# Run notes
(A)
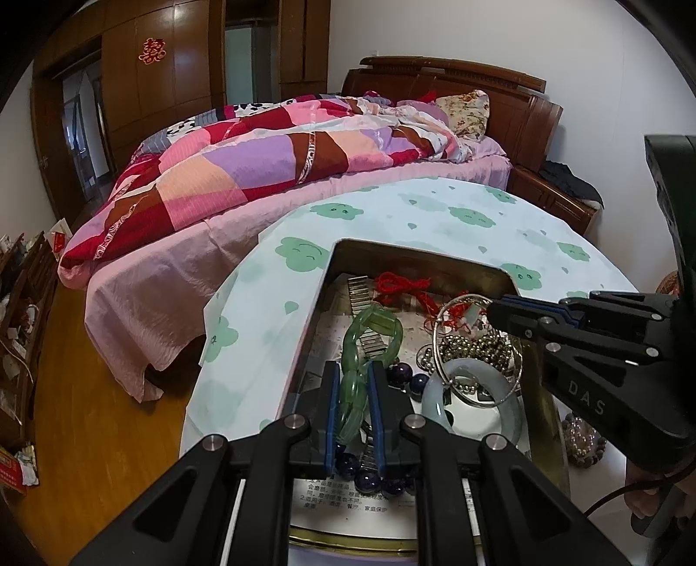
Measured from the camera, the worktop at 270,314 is 20.0 centimetres away.
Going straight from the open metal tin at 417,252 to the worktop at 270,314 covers 12.3 centimetres.
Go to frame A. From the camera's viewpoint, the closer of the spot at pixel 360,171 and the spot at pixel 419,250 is the spot at pixel 419,250.
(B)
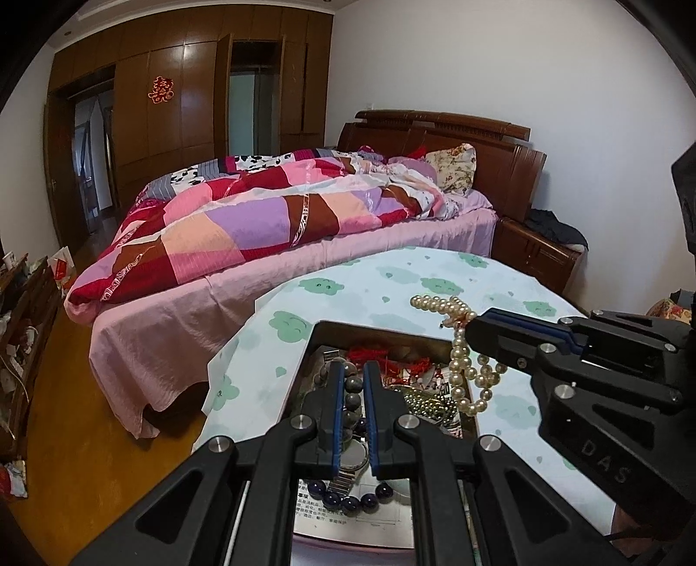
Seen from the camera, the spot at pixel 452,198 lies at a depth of 134.5 centimetres.
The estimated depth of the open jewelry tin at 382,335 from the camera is 26.2 centimetres.
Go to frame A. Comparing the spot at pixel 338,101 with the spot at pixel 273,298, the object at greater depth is the spot at pixel 338,101.
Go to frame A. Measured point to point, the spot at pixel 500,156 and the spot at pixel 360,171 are 97.3 centimetres apart.
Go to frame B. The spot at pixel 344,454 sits 18.2 centimetres from the camera.
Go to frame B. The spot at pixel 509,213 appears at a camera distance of 136.2 centimetres.
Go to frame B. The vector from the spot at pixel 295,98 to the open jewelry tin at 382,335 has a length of 337.9 centimetres.
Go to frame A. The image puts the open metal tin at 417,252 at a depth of 20.2 centimetres.
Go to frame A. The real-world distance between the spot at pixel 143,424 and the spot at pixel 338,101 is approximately 162.5 centimetres.
